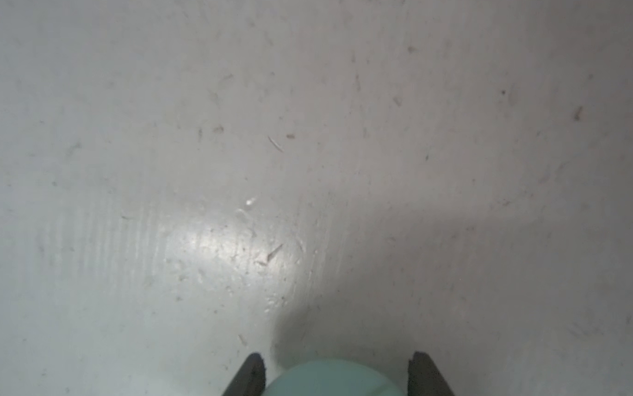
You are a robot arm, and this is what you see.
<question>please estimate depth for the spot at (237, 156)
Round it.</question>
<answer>about 9 centimetres</answer>
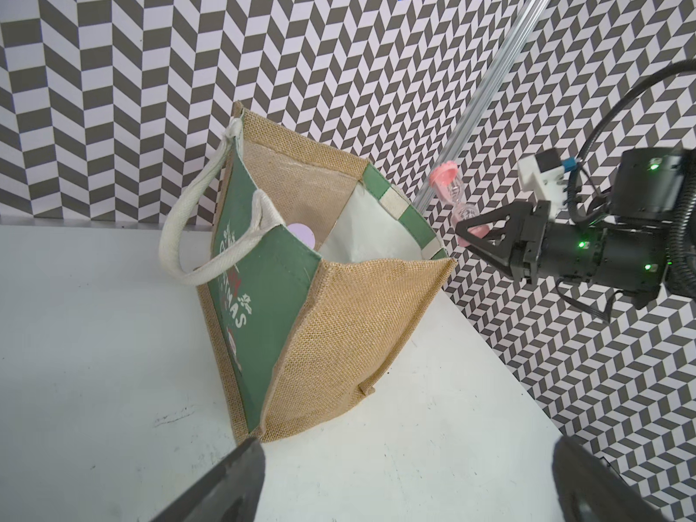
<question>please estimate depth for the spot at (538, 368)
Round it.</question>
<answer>about 62 centimetres</answer>
